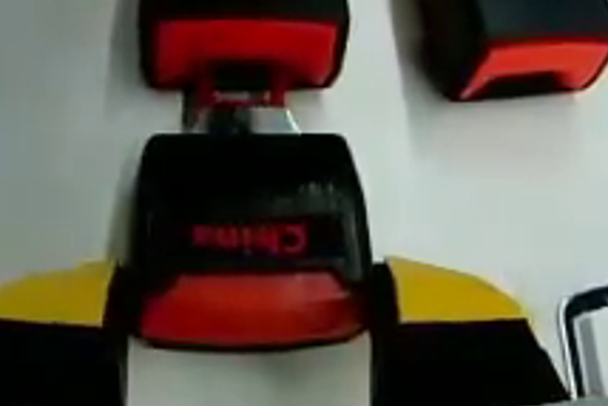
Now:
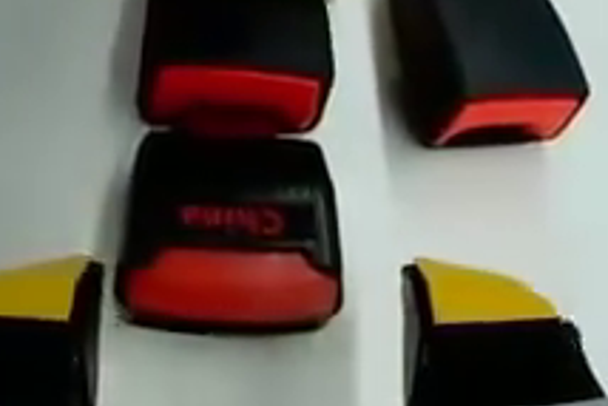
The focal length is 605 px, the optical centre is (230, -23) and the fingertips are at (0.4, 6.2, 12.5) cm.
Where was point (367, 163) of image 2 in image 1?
[389, 116]
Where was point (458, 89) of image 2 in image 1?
[482, 37]
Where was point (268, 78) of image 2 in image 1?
[280, 25]
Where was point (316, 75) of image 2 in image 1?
[332, 20]
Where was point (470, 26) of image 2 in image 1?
out of view
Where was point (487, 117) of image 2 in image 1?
[513, 65]
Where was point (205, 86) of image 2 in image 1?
[214, 40]
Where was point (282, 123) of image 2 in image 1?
[299, 77]
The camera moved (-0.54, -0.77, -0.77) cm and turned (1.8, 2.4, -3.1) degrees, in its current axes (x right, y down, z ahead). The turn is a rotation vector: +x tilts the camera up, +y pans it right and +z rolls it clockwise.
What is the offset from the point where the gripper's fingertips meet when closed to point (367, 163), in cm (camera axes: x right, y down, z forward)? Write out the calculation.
In image 1: (389, 116)
Lens distortion: too large to triangulate
Depth ≈ 16.9 cm
Right of the camera ≈ 4.1 cm
Down from the camera ≈ 5.5 cm
Offset = (right, down, depth) - fingertips = (4.1, 5.5, 16.9) - (0.4, 6.2, 12.5) = (3.7, -0.7, 4.4) cm
Is that point where the fingertips would close? no
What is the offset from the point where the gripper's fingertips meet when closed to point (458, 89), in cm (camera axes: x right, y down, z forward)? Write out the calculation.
In image 1: (482, 37)
Lens distortion: too large to triangulate
Depth ≈ 15.5 cm
Right of the camera ≈ 6.3 cm
Down from the camera ≈ 3.1 cm
Offset = (right, down, depth) - fingertips = (6.3, 3.1, 15.5) - (0.4, 6.2, 12.5) = (5.9, -3.1, 3.0) cm
Is that point where the fingertips would close? no
